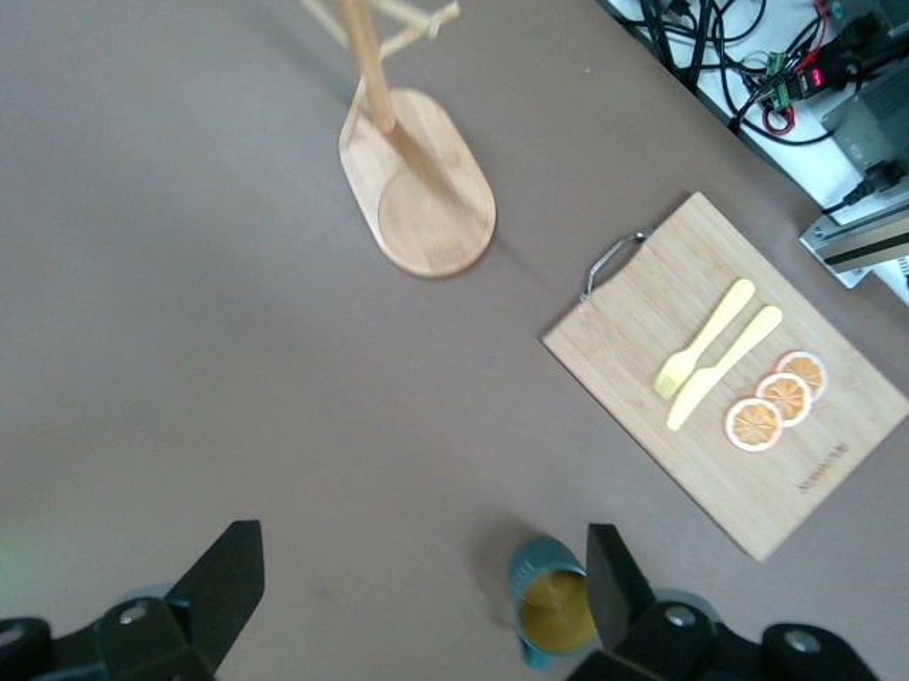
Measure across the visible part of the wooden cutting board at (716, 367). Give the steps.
Real size ≈ 32.6 cm
Edge pixels: (620, 271), (836, 486)
Apparent size = √((836 - 620)² + (486 - 271)²) = 305 px
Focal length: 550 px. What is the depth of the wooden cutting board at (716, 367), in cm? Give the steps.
Depth = focal length × real size / apparent size = 550 × 32.6 / 305 = 58.8 cm
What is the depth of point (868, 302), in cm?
61.0
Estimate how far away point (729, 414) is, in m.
0.584
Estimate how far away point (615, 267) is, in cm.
60.6
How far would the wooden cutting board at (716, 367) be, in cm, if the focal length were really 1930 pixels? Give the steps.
Depth = focal length × real size / apparent size = 1930 × 32.6 / 305 = 206.3 cm
